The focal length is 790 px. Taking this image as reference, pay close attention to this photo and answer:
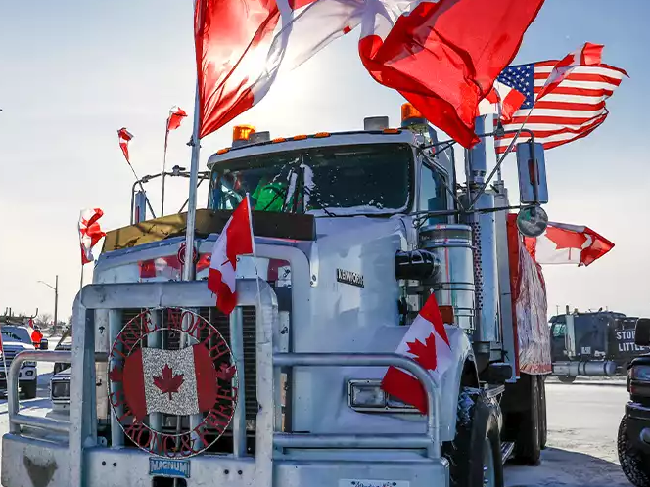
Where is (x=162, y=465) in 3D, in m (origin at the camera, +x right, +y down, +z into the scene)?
(-0.81, 1.11, 3.87)

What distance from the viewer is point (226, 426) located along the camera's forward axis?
3.89 metres

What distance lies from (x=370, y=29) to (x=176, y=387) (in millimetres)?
3087

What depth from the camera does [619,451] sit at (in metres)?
7.97

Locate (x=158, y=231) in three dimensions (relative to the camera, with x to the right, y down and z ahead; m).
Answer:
(-1.02, -0.07, 4.72)

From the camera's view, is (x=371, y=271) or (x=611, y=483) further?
(x=611, y=483)

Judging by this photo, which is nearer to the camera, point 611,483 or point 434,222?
point 434,222

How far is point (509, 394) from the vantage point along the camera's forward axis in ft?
28.6

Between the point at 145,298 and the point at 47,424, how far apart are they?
1.06 metres

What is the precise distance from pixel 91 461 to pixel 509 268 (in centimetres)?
522

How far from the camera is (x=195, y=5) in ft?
17.5

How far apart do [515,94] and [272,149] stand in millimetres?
4206

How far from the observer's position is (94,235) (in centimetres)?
1349

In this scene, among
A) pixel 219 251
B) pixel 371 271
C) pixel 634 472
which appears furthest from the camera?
pixel 634 472

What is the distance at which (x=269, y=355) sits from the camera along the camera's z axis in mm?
3731

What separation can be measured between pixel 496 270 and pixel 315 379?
3331mm

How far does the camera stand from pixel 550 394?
22.3m

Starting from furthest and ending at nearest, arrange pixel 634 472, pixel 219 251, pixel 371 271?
pixel 634 472 → pixel 371 271 → pixel 219 251

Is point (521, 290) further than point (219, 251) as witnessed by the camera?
Yes

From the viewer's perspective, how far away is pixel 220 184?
652 centimetres

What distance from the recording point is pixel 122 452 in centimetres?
395

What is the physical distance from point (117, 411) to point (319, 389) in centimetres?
107

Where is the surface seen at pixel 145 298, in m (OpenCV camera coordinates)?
(-0.91, 0.28, 3.93)
